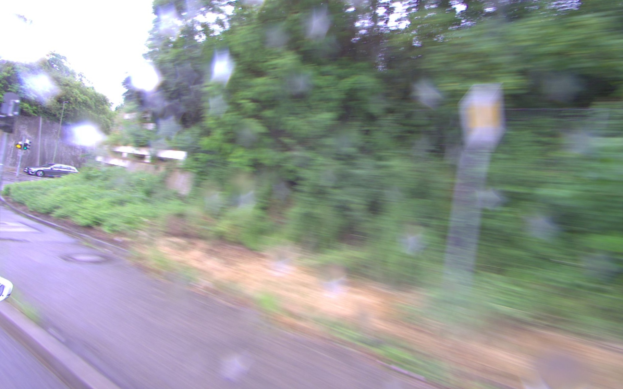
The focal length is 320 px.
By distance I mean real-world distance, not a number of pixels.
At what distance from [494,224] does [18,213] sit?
12.3 meters

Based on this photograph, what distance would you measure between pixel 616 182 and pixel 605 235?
56 cm

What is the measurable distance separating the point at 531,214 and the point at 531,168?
0.65 meters

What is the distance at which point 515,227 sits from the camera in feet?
14.9

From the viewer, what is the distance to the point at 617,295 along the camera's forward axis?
3.51 m

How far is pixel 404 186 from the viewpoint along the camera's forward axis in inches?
209

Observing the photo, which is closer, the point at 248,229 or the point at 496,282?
the point at 496,282

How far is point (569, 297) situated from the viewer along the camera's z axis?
3.59 metres

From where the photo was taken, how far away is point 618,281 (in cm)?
351

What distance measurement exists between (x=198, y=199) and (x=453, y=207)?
20.7 feet

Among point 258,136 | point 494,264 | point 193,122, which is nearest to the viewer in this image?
point 494,264

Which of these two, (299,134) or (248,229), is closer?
(248,229)

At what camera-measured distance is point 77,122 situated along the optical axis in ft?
128

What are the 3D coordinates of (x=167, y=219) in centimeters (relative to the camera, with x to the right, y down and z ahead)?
(-318, 35, 698)

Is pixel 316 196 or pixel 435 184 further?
pixel 316 196

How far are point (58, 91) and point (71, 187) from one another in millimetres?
34630

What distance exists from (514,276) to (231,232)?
4911mm

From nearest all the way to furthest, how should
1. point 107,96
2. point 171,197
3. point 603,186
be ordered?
point 603,186, point 171,197, point 107,96

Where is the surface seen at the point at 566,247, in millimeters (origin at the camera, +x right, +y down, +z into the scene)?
(3213, 535, 4055)

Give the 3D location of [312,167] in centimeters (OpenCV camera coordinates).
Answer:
(-1, -72, 673)

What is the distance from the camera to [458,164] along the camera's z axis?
7.31 meters

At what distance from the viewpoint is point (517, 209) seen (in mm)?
4834

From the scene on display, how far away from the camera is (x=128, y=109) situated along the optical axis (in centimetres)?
1563
